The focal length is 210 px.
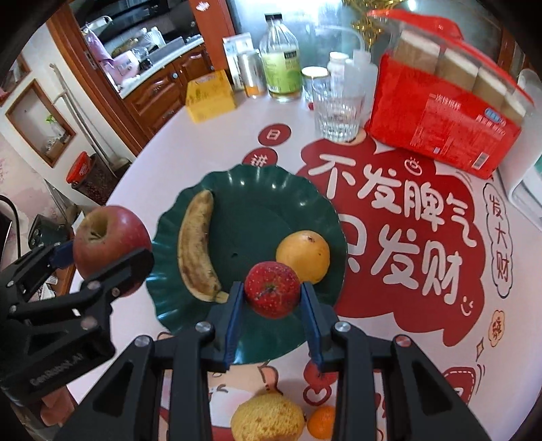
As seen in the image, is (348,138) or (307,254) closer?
(307,254)

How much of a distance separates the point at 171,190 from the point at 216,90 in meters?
0.245

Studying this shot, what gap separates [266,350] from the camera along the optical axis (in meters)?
0.178

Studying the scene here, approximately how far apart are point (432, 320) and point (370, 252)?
0.121 m

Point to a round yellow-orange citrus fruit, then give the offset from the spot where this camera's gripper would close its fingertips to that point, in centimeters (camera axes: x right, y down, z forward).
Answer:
(303, 254), offset (2.7, -1.7, 5.4)

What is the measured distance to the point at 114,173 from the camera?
1.062m

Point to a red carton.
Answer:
(440,126)

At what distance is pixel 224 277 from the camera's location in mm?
231

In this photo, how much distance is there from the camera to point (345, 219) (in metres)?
0.246

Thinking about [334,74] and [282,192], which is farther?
[334,74]

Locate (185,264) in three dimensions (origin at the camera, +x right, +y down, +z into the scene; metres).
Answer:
(-0.093, 0.033, 0.208)

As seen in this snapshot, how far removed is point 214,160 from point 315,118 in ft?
0.608

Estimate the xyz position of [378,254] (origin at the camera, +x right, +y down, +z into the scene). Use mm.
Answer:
(126, 25, 222)

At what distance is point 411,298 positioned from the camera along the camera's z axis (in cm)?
19.4

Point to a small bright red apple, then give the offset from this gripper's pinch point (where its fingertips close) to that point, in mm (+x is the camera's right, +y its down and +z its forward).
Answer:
[273,288], offset (-1, -8, -23)

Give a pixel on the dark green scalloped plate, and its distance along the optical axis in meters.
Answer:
[271, 190], 0.256 meters

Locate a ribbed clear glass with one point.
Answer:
[339, 109]

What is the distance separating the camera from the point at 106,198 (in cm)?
97.4

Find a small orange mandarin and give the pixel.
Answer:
[322,424]

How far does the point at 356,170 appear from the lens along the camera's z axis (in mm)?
274

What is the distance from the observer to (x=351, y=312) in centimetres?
20.1

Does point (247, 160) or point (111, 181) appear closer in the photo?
point (247, 160)

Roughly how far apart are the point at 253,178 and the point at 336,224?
12.1 cm
